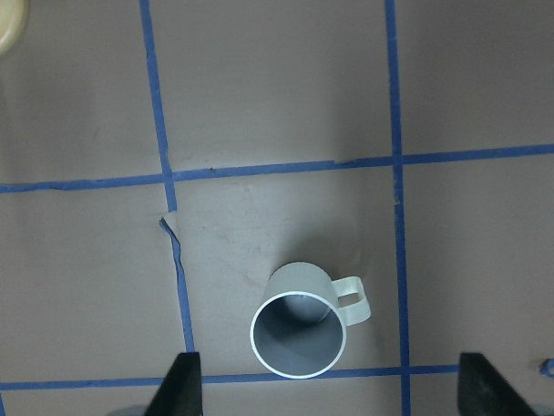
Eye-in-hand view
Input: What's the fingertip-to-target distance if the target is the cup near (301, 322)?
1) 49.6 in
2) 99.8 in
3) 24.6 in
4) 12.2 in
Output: 4
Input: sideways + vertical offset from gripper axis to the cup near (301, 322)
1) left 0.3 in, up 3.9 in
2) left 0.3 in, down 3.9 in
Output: 2
